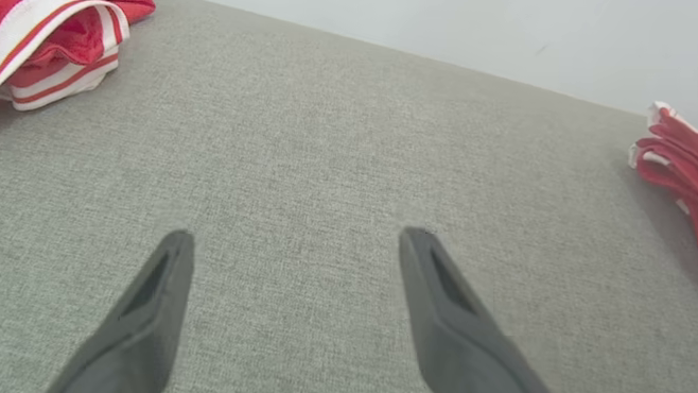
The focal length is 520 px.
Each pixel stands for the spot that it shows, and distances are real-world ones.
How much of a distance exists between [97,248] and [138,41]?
20.5 centimetres

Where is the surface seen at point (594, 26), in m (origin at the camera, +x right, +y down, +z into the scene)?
(0.298, -0.208, 0.670)

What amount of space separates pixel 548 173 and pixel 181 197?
230 millimetres

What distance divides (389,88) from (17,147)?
0.25 m

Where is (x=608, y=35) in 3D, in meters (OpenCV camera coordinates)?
(0.317, -0.197, 0.675)

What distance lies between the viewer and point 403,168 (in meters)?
0.30

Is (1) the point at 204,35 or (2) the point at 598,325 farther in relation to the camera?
(1) the point at 204,35

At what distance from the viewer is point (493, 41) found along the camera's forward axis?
680mm

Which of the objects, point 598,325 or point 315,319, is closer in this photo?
point 315,319

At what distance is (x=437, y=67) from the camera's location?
1.528ft

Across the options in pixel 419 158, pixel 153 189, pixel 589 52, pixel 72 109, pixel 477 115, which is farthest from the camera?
pixel 589 52

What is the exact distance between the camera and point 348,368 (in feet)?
0.66

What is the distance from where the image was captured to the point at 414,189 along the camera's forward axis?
28.8 cm

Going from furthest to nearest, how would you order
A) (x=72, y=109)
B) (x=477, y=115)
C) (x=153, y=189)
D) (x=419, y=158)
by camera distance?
(x=477, y=115) → (x=419, y=158) → (x=72, y=109) → (x=153, y=189)

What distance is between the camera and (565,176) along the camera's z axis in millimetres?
345

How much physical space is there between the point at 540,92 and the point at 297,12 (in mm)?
328

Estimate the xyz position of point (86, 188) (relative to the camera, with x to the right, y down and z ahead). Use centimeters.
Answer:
(-12.3, -0.4, 22.8)

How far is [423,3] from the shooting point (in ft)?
2.15

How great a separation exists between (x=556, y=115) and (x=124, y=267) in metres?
0.36

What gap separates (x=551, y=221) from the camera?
29.9 centimetres

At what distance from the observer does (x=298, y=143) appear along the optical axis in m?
0.29

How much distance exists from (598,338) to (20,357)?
24.5 centimetres

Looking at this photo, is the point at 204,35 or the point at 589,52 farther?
the point at 589,52
